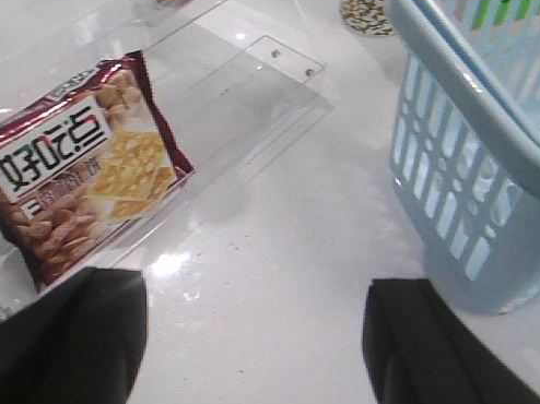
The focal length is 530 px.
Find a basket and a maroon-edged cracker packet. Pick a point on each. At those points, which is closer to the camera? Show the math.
Basket: at (501, 151), depth ≈ 26.1 cm
Maroon-edged cracker packet: at (89, 161), depth ≈ 37.4 cm
Depths: 26.1 < 37.4
Closer: basket
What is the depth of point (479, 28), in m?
0.41
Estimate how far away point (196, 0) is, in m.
0.46
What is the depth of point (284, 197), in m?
0.47
